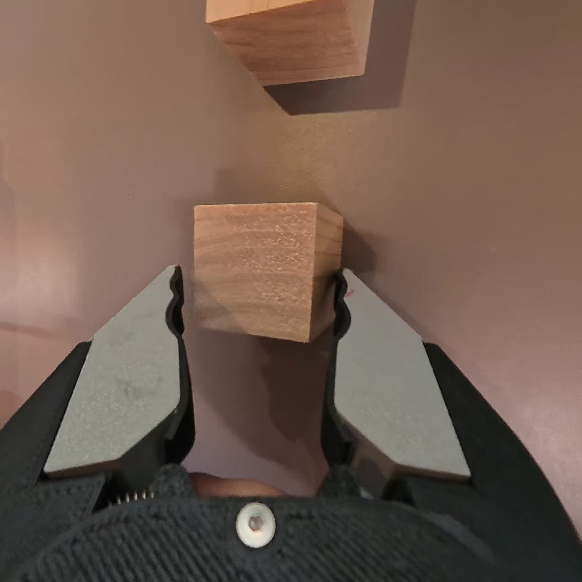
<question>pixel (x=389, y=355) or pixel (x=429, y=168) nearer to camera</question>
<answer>pixel (x=389, y=355)</answer>
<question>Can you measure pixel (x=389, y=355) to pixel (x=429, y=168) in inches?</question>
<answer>4</answer>
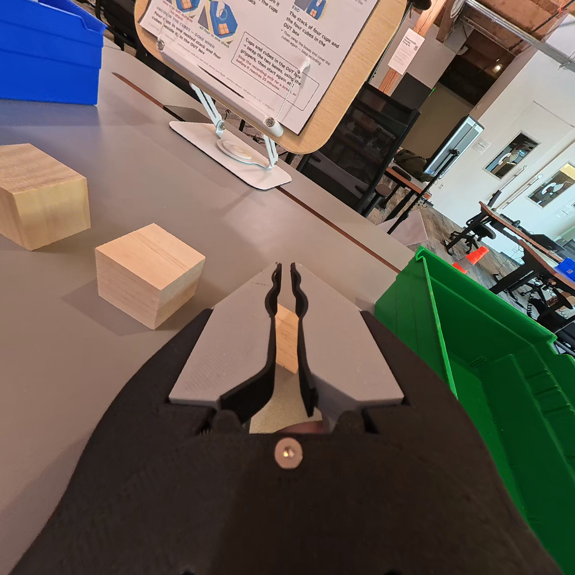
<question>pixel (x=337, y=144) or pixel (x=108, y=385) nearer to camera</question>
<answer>pixel (x=108, y=385)</answer>
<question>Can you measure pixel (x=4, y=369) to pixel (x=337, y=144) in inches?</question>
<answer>62</answer>
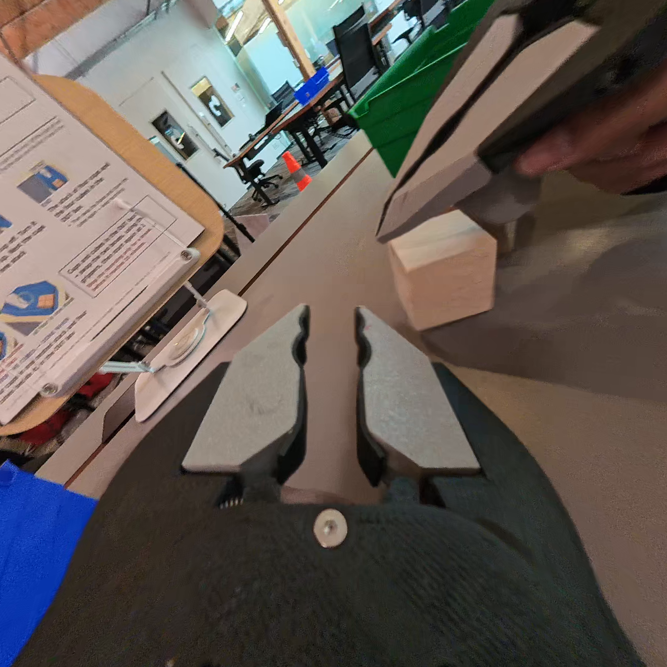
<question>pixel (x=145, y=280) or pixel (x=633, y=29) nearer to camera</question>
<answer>pixel (x=633, y=29)</answer>
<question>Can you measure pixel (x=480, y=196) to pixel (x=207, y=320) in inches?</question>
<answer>18</answer>
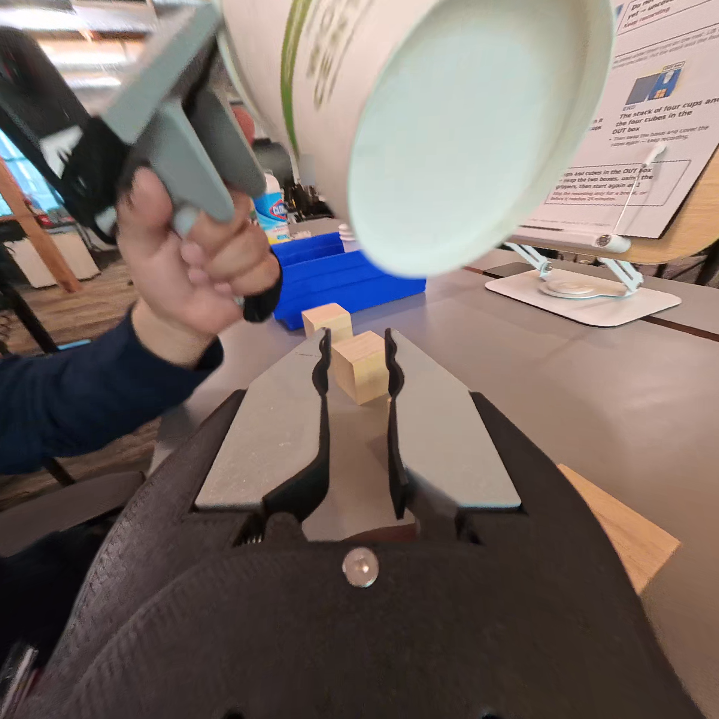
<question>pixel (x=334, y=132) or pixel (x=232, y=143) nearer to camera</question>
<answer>pixel (x=334, y=132)</answer>
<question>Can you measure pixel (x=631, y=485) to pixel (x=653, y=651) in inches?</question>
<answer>9</answer>
